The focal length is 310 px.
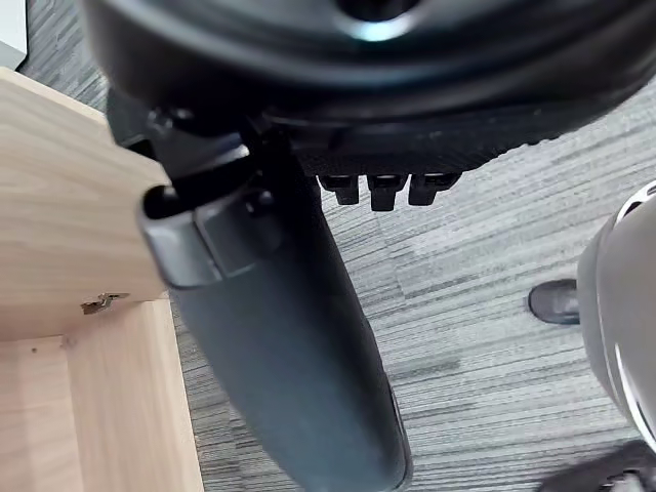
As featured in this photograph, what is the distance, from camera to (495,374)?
1.737 feet

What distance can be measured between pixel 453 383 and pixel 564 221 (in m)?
0.331

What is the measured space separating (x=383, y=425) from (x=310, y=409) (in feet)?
0.087

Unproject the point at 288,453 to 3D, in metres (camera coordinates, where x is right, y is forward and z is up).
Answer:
(-0.011, 0.074, -0.049)

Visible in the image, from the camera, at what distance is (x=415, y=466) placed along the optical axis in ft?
1.860

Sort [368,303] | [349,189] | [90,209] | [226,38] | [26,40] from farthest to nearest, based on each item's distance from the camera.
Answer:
[26,40] → [368,303] → [90,209] → [349,189] → [226,38]

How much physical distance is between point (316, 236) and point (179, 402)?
0.877m

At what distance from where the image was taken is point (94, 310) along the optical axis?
0.678m

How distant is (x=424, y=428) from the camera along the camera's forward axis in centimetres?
56.7

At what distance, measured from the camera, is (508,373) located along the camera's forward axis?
0.522 metres

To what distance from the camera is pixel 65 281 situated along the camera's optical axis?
539 millimetres

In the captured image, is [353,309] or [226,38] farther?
[353,309]

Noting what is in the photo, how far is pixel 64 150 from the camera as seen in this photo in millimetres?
327

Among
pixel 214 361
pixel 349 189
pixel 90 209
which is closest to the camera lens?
pixel 214 361

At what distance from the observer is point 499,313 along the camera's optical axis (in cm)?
53.4

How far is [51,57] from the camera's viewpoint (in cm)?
118.2

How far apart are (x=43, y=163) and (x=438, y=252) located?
1.882ft

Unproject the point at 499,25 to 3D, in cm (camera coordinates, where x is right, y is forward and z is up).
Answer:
(2.0, 3.8, 2.8)

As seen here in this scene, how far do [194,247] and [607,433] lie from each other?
66.5cm

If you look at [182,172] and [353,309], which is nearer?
[182,172]

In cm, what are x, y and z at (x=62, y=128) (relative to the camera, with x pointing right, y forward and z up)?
(-27.3, 30.7, 12.1)

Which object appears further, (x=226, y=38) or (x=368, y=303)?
(x=368, y=303)
